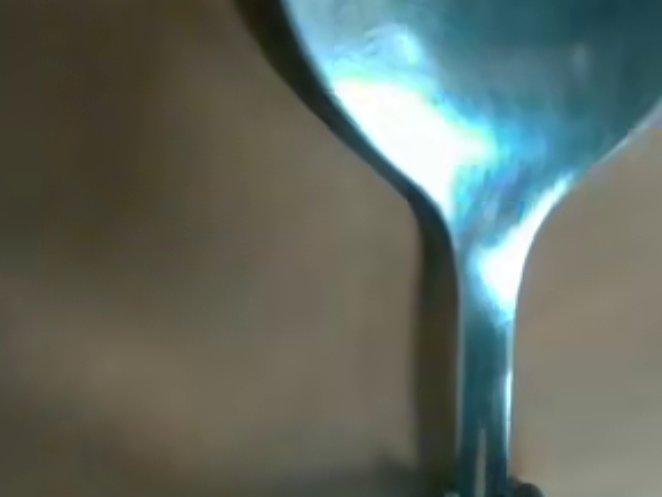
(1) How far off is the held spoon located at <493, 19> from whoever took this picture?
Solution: 7.3 cm.
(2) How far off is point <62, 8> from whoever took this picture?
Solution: 8.3 cm.
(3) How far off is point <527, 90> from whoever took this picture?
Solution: 7.4 cm.
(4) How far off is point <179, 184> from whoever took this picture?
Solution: 8.8 cm.
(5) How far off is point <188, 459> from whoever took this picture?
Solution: 10.2 cm.
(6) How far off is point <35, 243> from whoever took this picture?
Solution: 9.4 cm.
